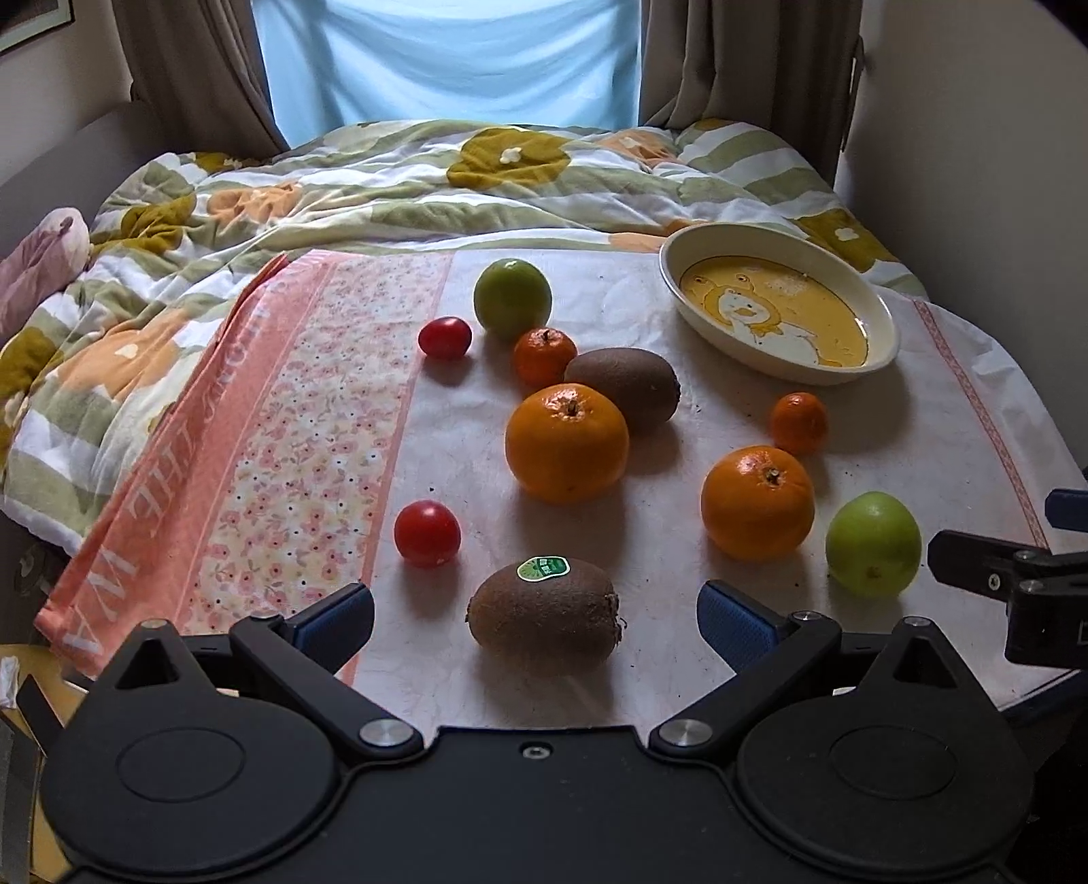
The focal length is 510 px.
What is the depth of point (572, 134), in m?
1.094
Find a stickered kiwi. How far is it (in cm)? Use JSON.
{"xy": [545, 615], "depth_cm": 18.9}
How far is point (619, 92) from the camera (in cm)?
120.4
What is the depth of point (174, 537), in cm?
24.4
